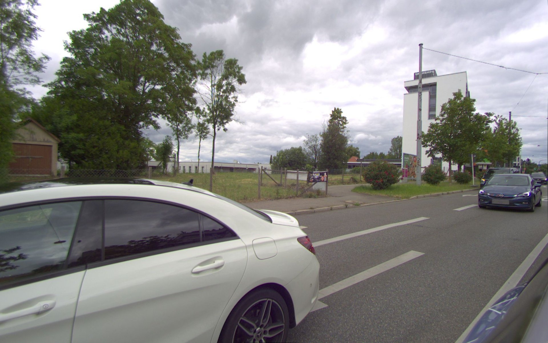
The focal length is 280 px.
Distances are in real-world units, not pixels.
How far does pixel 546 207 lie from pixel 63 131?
2737 cm

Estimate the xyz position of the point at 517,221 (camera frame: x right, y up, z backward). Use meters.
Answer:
(7.33, -1.53, -8.41)

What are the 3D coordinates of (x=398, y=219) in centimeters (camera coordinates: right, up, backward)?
(385, -150, -854)

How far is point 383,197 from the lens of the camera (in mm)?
14870

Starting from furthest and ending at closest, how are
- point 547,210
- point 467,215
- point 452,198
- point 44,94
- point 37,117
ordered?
point 37,117 → point 44,94 → point 452,198 → point 547,210 → point 467,215

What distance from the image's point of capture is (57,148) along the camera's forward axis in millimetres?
19815

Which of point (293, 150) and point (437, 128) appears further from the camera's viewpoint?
point (293, 150)

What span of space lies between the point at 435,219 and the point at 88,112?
76.1ft

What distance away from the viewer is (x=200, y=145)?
40.7 m

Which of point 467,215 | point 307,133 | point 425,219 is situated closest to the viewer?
point 425,219

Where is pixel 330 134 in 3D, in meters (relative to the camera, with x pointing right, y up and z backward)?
(12.53, 6.64, -58.54)

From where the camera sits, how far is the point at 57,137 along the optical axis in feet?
64.7

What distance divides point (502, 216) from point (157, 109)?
88.2 ft

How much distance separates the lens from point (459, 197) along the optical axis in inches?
621

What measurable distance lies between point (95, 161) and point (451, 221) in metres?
23.2

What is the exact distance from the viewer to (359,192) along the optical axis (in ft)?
55.5

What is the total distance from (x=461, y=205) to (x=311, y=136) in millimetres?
48370

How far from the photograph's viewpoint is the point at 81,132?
809 inches

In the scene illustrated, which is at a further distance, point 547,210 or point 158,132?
point 158,132

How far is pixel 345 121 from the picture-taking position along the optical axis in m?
65.1

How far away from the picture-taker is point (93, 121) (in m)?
21.0

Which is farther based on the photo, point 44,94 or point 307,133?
point 307,133

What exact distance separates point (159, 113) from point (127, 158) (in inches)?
287
